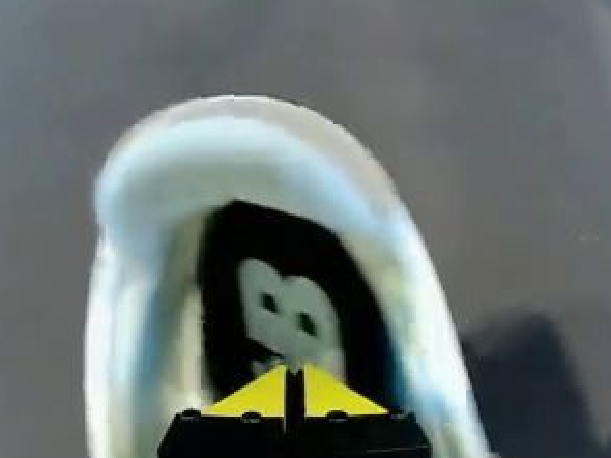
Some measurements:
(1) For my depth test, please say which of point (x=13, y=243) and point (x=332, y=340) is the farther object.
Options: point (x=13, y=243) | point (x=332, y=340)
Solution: point (x=13, y=243)
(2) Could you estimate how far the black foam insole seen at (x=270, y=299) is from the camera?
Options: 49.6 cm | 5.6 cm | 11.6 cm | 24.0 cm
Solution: 11.6 cm
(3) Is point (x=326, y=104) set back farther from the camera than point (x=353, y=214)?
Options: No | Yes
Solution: Yes
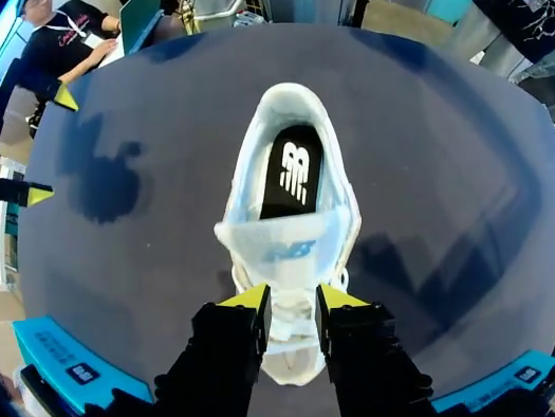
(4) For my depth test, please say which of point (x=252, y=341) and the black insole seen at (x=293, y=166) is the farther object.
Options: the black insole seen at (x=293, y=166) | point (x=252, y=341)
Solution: the black insole seen at (x=293, y=166)
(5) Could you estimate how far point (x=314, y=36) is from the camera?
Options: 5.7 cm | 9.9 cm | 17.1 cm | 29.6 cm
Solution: 29.6 cm
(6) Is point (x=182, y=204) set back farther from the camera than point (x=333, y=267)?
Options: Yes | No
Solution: Yes
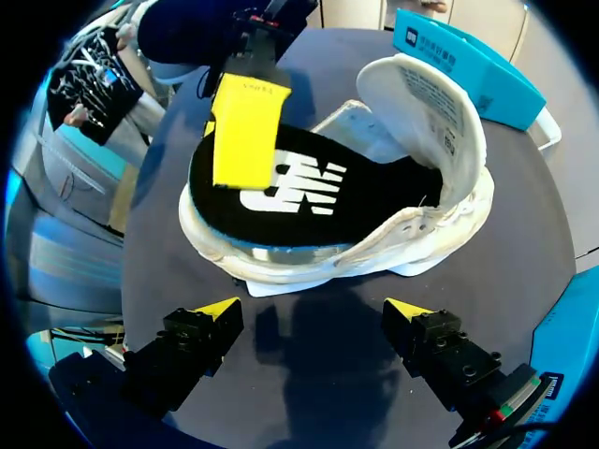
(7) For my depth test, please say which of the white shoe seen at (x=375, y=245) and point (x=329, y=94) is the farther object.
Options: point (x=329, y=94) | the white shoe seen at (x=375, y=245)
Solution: point (x=329, y=94)
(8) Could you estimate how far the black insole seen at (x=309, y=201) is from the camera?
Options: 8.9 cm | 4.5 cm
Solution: 8.9 cm
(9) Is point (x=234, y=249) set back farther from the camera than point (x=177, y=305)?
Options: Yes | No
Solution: No
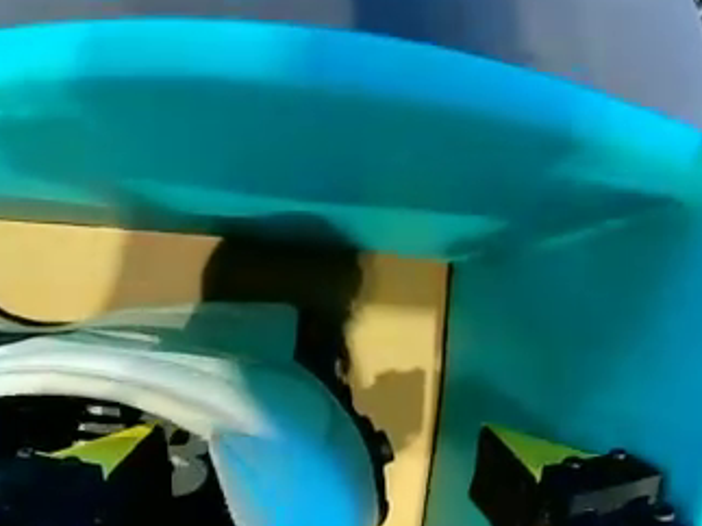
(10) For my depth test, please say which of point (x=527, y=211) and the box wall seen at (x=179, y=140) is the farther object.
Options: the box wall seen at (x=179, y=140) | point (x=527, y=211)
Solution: point (x=527, y=211)
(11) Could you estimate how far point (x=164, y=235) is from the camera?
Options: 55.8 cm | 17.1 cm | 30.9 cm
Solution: 17.1 cm
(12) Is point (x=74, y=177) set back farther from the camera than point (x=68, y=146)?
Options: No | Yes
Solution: Yes
